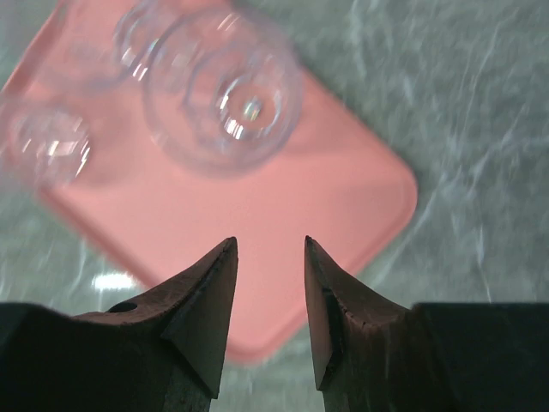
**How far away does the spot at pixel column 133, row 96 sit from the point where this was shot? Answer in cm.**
26.6 cm.

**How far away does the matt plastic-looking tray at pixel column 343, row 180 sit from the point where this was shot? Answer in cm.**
26.3 cm.

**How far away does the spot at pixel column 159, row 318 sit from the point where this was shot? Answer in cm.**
6.4 cm.

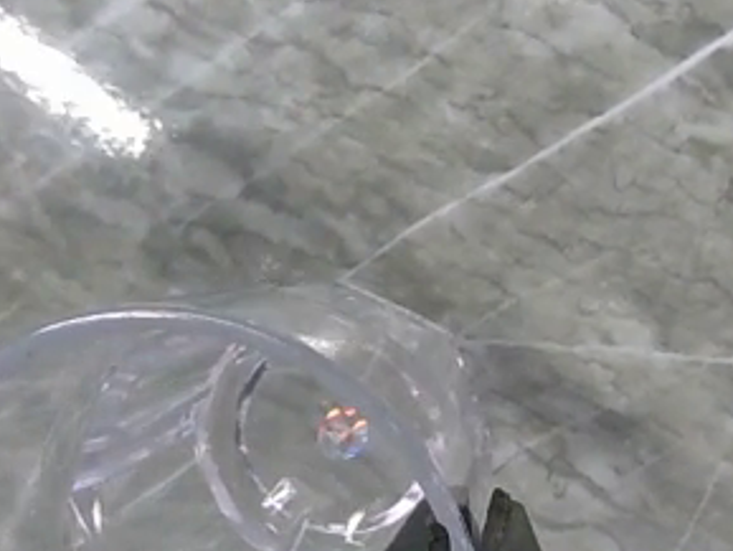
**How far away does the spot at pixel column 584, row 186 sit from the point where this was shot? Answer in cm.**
29.0 cm.

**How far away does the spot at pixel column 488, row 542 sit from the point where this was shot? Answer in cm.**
11.7 cm.

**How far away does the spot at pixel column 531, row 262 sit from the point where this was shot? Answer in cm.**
29.7 cm.

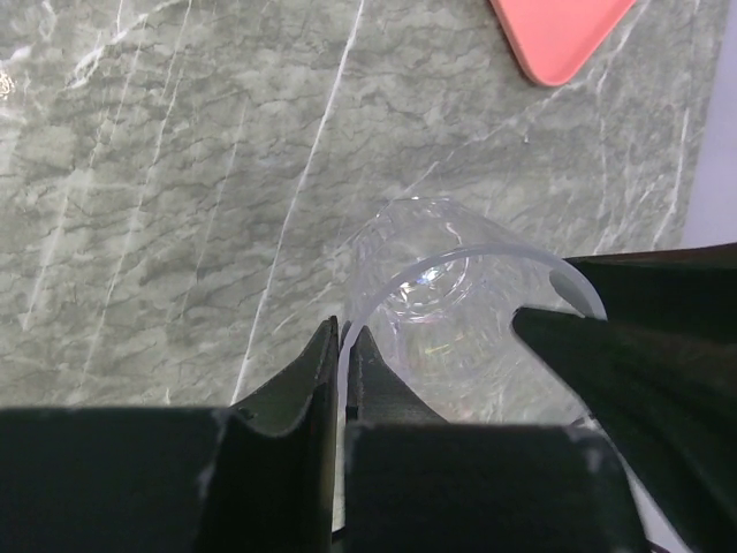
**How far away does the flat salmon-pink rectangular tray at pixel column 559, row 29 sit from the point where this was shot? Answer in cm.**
31.4 cm.

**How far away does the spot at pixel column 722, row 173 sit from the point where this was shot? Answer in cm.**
46.4 cm.

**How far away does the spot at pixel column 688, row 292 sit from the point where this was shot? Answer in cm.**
11.9 cm.

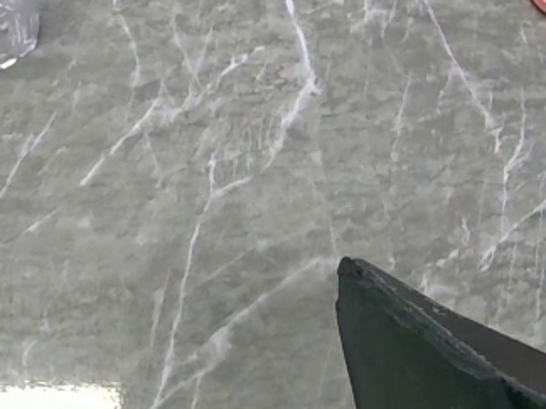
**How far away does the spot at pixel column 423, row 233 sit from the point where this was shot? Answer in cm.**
44.2 cm.

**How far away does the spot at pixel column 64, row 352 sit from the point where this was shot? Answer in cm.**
36.4 cm.

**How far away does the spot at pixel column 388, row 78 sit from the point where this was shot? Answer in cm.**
48.8 cm.

